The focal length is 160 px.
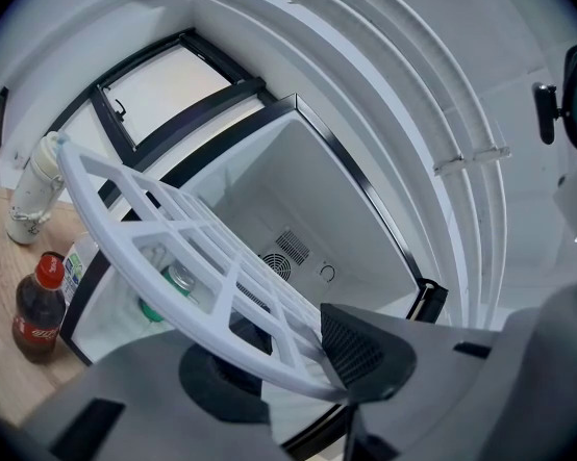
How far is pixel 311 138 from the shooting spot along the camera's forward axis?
173 millimetres

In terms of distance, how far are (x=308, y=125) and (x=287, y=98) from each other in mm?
45

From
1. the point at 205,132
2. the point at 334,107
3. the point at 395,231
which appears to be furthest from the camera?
the point at 205,132

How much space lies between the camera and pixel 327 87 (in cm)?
62.2

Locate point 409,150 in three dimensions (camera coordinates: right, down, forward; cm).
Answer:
(69.6, -45.8, 69.8)

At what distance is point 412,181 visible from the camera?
82.0 cm

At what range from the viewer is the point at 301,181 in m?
0.25

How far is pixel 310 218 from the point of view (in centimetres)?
33.6

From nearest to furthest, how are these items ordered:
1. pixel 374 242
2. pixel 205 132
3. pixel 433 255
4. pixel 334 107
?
pixel 374 242 < pixel 334 107 < pixel 205 132 < pixel 433 255

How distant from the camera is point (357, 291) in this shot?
347 millimetres

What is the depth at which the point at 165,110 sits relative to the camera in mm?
619

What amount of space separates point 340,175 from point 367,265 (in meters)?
0.21

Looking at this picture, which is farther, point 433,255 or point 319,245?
point 433,255

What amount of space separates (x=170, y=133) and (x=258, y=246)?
2.543ft

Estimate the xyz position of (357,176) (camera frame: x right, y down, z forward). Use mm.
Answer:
(90, -70, 186)

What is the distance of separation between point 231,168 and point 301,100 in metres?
0.12

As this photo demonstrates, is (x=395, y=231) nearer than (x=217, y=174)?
No

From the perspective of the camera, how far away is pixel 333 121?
692 millimetres

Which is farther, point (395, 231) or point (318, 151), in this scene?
point (395, 231)

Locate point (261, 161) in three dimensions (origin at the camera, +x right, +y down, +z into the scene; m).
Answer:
(-0.040, -0.102, 0.218)

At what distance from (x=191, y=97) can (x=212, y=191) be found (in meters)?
1.01

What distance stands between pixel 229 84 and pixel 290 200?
100.9 cm

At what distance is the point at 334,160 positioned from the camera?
178 mm
